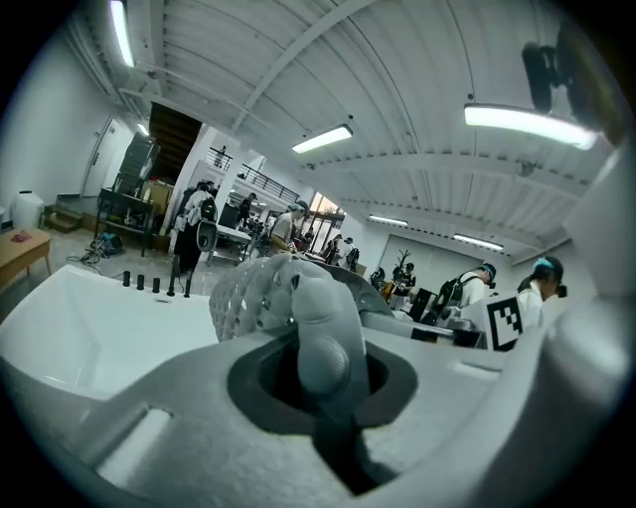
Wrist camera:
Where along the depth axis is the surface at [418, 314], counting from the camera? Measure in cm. 395.2 cm
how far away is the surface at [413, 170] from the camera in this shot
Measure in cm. 206.4 cm
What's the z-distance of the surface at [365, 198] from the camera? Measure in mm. 4170 mm
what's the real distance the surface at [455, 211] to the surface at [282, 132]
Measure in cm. 388.0 cm
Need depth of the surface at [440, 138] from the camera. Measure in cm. 123.4 cm
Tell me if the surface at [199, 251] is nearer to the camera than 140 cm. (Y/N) N
